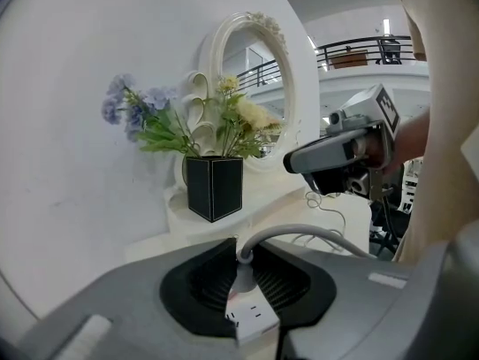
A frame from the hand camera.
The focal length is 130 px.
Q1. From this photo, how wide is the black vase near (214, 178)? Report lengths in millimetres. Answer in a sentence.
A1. The width of the black vase near (214, 178) is 115mm.

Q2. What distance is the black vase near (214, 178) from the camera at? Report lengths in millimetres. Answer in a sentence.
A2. The scene depth at the black vase near (214, 178) is 229mm.

